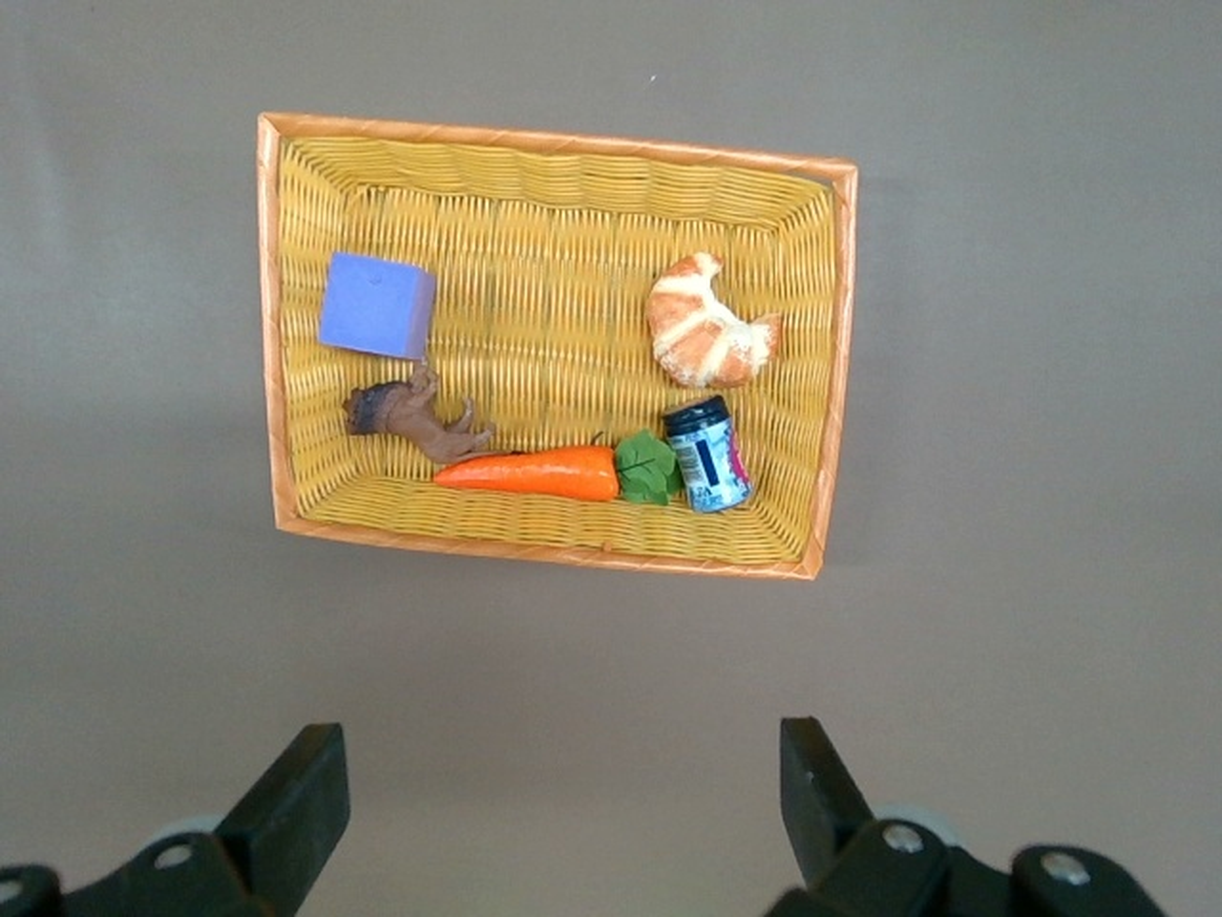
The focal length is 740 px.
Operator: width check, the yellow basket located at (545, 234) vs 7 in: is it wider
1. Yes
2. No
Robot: 1
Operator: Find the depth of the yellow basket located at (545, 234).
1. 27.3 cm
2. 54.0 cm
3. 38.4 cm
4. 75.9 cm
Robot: 2
